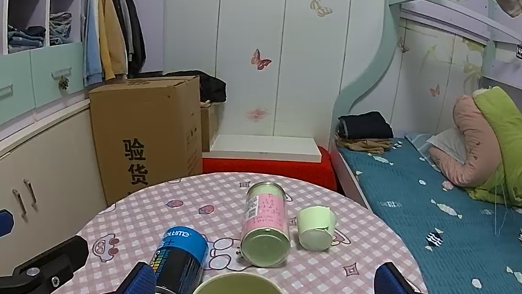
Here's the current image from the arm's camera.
(1) Teleop here, how wide is the pale yellow-green cup located at (316, 222) so I can set the jaws? I need it in mm. Return JSON.
Solution: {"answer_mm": 55}
(2) Camera distance of the pale yellow-green cup located at (316, 222)? I need it in mm. Return JSON.
Solution: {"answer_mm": 401}
